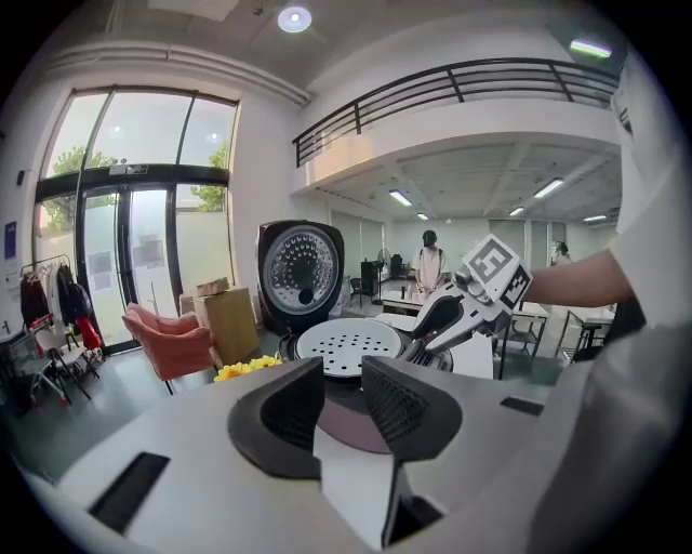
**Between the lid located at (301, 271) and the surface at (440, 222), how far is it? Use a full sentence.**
The actual distance between the surface at (440, 222) and the lid located at (301, 271) is close to 6.03 meters.

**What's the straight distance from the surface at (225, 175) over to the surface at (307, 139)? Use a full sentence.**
The estimated distance from the surface at (307, 139) to the surface at (225, 175) is 1.78 meters.

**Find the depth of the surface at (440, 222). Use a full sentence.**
From the viewpoint of this photo, the surface at (440, 222) is 4.94 meters away.

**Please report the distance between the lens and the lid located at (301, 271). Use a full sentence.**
In camera coordinates, the lid located at (301, 271) has a depth of 0.42 meters.

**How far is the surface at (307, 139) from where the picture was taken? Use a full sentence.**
The distance between the lens and the surface at (307, 139) is 2.73 meters.

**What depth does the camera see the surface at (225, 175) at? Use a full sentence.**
The photo places the surface at (225, 175) at a depth of 2.27 meters.

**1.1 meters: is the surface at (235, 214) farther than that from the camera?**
Yes.

